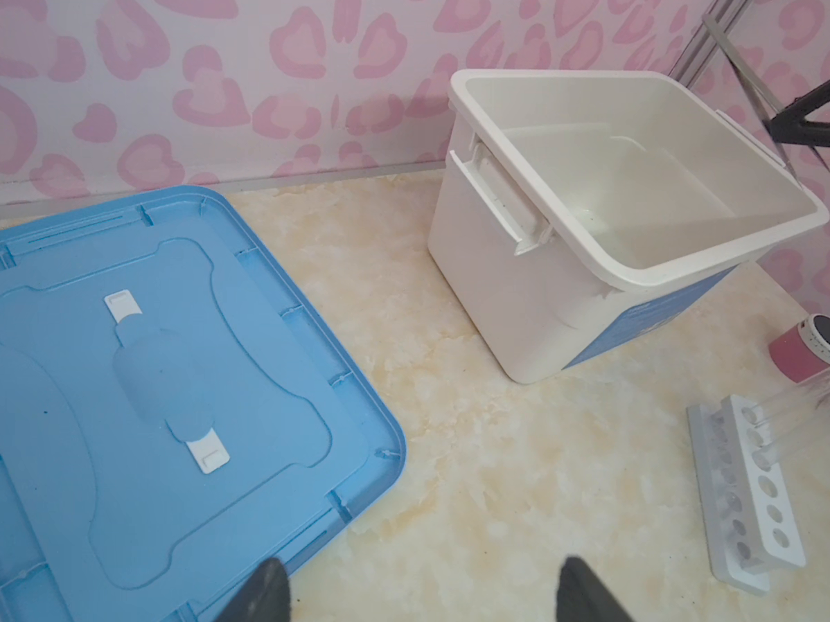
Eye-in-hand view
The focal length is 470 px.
Does reaching the blue lid at pixel column 166, row 432 mean moving the hand left or right?
left
Tool tip moves 30 cm along its heading. Still short of the blue lid at pixel column 166, row 432 afterwards?
no
